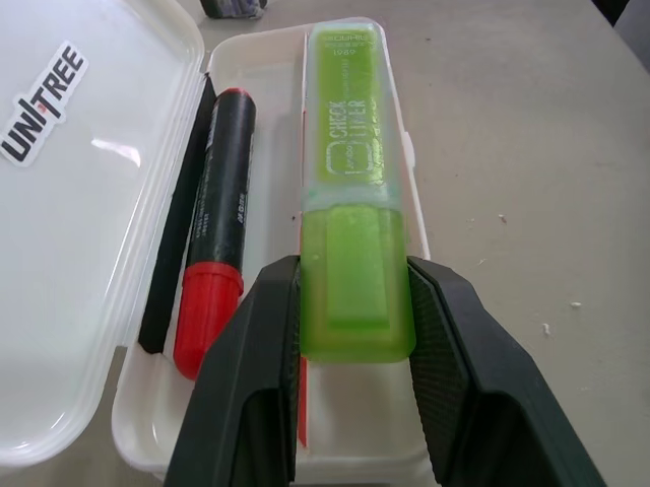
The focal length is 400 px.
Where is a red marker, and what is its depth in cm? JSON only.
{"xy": [213, 284], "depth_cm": 12.1}
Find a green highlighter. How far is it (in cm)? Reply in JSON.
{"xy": [355, 306], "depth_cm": 8.9}
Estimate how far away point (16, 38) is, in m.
0.125
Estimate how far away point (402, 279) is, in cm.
9.4
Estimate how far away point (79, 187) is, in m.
0.129
